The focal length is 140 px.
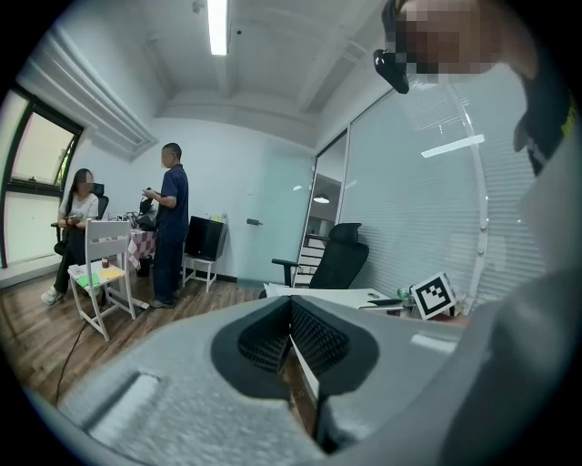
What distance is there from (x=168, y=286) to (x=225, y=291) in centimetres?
80.0

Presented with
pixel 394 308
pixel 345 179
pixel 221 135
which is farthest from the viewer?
pixel 221 135

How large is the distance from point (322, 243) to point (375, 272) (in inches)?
60.78

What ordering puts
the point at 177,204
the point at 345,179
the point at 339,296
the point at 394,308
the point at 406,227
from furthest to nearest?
the point at 345,179, the point at 177,204, the point at 406,227, the point at 339,296, the point at 394,308

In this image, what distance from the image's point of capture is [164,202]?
2.878 feet

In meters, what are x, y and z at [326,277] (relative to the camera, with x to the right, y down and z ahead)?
(0.276, 0.371, 1.029)

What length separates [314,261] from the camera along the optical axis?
2432 mm

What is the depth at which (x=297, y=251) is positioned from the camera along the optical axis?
2216 mm

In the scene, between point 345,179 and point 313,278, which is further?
point 345,179

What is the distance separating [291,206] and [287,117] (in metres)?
1.726

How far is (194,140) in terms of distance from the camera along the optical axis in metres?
1.698

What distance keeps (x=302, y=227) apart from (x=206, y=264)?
5.301 ft

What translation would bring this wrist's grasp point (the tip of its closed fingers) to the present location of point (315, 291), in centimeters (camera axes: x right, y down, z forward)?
(10.7, 24.1, 50.6)

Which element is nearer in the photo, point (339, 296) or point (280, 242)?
point (339, 296)

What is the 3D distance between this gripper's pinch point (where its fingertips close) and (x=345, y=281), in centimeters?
82.5

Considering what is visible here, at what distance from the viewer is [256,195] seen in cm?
200.3

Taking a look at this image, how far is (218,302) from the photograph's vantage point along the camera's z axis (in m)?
1.407

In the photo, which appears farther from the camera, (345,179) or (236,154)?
(236,154)

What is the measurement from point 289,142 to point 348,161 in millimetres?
1314

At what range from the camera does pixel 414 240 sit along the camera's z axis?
604mm

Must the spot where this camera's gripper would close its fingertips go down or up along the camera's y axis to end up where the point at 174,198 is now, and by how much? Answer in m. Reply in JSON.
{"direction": "up", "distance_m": 0.315}

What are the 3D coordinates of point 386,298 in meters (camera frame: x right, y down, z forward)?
(0.522, 0.371, 0.612)

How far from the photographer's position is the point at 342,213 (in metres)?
1.288

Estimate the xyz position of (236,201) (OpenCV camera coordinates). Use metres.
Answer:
(-0.802, -0.423, 1.939)

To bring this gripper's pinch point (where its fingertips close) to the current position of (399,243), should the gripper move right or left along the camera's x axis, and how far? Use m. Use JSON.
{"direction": "right", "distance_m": 0.639}

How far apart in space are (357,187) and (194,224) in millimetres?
1854

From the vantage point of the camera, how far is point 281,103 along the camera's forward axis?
2097 millimetres
